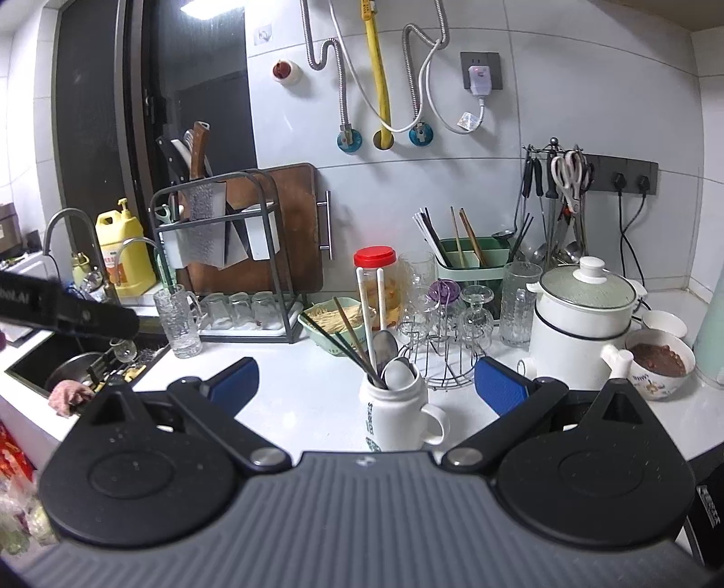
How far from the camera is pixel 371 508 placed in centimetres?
4.3

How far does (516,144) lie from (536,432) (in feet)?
2.435

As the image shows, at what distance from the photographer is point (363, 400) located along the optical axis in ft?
1.282

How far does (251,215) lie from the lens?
621 mm

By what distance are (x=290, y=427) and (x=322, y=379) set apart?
0.131 metres

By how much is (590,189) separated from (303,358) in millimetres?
768

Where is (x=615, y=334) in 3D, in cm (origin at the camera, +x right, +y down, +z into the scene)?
(35.9, 7.9, 37.9)

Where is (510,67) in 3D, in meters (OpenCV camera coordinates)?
(0.322, -0.474, 0.585)

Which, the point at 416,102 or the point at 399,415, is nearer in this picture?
the point at 399,415

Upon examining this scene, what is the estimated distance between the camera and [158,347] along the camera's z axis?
2.649 feet

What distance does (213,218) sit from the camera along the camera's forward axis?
64.4 centimetres

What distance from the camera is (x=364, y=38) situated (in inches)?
23.78

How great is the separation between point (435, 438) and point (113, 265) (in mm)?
1103

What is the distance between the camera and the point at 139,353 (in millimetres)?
789

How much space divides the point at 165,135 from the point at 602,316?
48.93 inches

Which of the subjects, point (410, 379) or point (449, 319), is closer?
point (410, 379)

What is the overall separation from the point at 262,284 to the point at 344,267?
0.206 m

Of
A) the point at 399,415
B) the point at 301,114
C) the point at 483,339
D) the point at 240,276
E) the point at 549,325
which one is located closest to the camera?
the point at 399,415

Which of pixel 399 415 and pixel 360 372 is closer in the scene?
pixel 399 415

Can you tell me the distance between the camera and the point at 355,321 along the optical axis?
63.9 cm

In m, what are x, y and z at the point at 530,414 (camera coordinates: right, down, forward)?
(0.039, 0.032, 0.068)

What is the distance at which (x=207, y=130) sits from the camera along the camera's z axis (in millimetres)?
571

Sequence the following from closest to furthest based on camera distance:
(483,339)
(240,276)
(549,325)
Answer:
(549,325) → (483,339) → (240,276)
